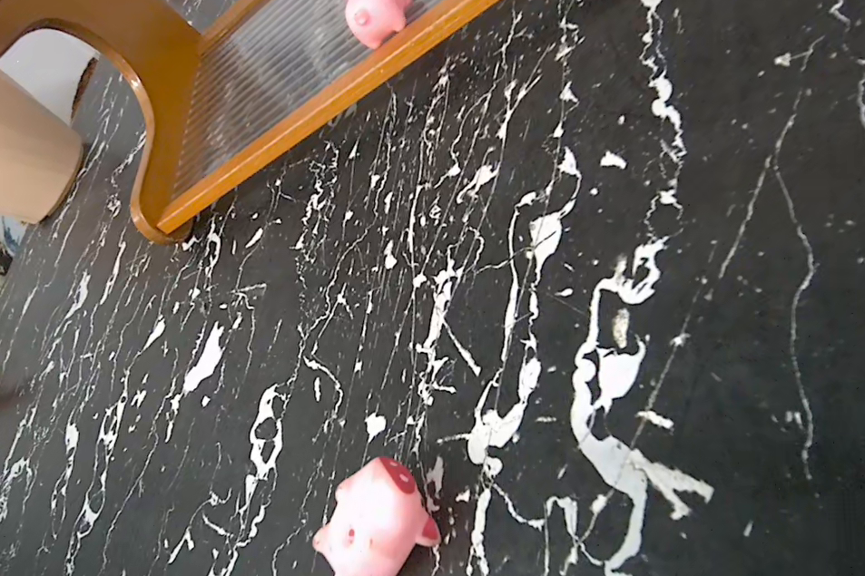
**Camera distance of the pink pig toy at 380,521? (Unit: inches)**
7.9

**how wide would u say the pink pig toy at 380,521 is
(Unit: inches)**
1.5

